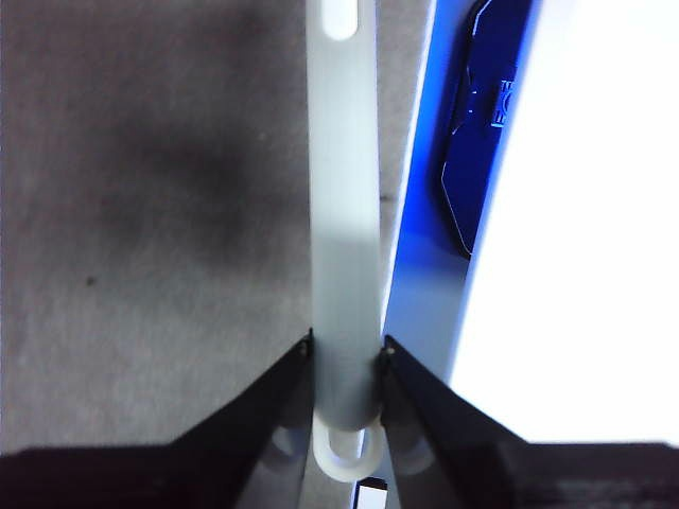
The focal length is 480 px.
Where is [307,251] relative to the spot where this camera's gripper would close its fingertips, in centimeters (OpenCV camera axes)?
(-2.0, -2.9, 10.1)

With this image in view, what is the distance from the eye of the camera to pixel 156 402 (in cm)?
26.3

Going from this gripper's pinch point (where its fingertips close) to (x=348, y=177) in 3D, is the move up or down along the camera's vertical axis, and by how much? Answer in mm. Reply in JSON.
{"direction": "up", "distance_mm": 46}

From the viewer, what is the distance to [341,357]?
118 millimetres

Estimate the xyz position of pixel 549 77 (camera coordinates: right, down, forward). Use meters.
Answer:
(0.085, -0.075, 0.205)

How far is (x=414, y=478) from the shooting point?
0.316 feet

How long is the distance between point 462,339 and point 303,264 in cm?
8.4

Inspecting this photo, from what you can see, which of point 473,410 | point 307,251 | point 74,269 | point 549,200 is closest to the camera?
point 473,410

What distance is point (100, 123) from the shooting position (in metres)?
0.236

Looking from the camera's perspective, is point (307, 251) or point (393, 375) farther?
point (307, 251)

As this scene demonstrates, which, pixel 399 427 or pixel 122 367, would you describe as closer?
pixel 399 427

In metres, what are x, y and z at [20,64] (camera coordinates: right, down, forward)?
(-0.161, -0.094, 0.236)

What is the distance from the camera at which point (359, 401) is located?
120mm

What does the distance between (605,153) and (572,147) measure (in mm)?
14

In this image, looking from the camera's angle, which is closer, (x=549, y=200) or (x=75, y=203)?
(x=549, y=200)

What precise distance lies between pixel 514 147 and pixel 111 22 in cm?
19.3

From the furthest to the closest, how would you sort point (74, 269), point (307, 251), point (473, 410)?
point (74, 269) > point (307, 251) > point (473, 410)

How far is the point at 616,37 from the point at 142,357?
0.889ft

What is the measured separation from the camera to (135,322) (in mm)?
255

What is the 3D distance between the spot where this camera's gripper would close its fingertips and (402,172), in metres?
0.112

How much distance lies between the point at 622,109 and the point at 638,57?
0.022 m

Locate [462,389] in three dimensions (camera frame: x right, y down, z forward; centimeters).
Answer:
(5.5, 6.5, 23.4)

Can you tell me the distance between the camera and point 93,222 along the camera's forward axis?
0.247 metres

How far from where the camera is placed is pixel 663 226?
0.211m

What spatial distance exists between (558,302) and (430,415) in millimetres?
155

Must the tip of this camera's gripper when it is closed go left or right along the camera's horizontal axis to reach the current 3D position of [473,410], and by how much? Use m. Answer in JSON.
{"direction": "right", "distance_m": 0.024}

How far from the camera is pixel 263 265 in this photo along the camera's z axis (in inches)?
9.39
